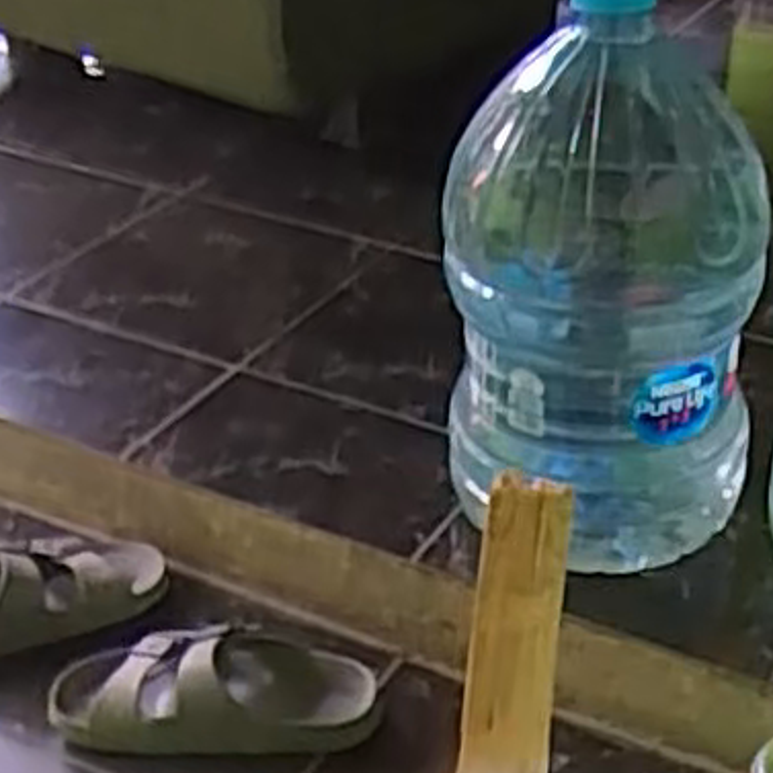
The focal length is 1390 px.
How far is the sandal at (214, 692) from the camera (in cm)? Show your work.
Opposite edges: (49, 692), (378, 692)
Real size ≈ 25.6 cm
Apparent size = 378 - 49 = 329 px
Depth = focal length × real size / apparent size = 1390 × 25.6 / 329 = 108.2 cm
